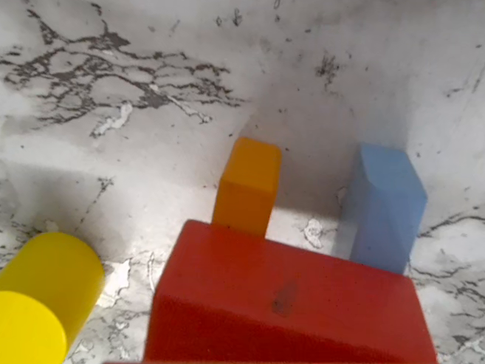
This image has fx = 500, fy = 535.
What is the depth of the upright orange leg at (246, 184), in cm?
12.1
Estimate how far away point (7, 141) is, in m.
0.153
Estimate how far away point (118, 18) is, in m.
0.137
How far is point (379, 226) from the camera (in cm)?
12.3
